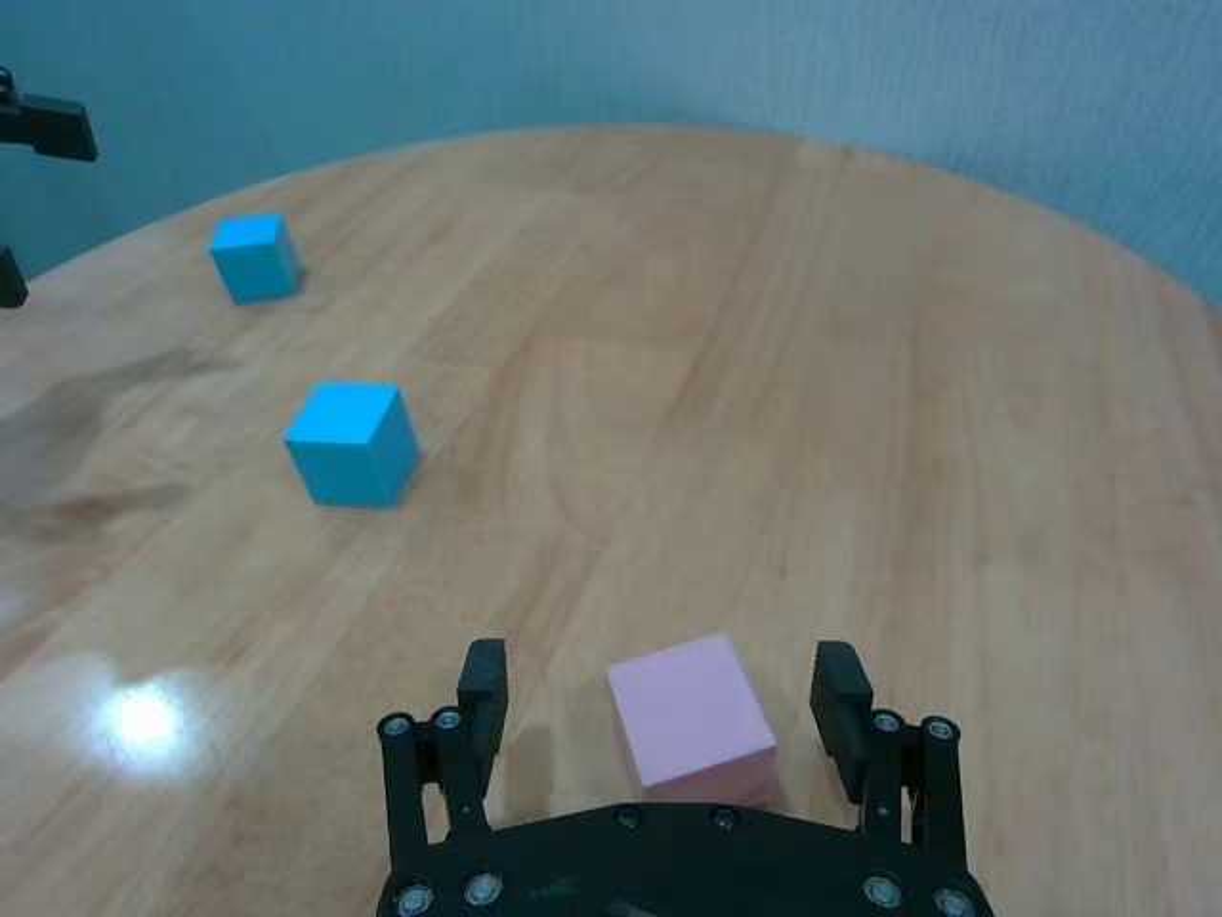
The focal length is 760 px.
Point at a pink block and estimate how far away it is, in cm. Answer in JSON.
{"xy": [701, 744], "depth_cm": 16.0}
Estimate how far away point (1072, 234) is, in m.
0.362
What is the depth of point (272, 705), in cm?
20.8
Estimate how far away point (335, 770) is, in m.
0.193
